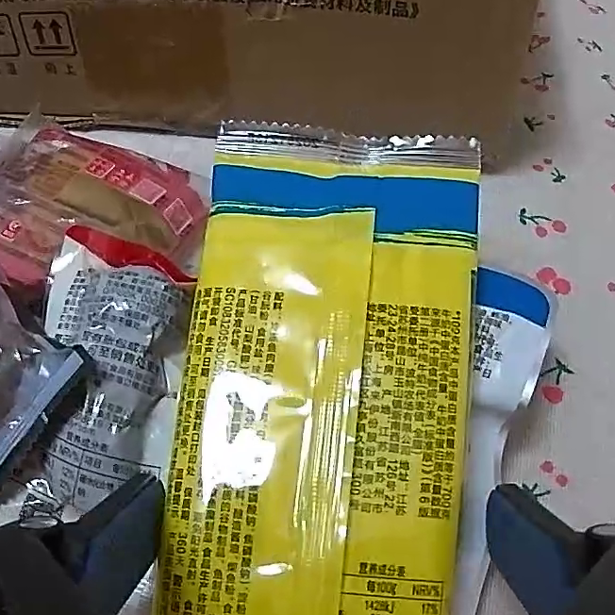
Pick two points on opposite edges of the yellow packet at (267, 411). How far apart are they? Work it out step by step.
Actual size ≈ 3.6 cm
Endpoints: (179, 403), (354, 420)
Size in the image = √((354 − 179)² + (420 − 403)²) = 176 px
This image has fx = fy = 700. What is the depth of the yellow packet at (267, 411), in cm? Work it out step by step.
Distance = focal length × actual size / size in the image = 700 × 3.6 / 176 = 14.3 cm
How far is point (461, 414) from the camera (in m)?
0.138
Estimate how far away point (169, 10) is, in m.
0.207
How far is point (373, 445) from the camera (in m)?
0.136
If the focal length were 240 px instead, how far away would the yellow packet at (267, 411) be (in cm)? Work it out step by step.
Distance = focal length × actual size / size in the image = 240 × 3.6 / 176 = 4.9 cm
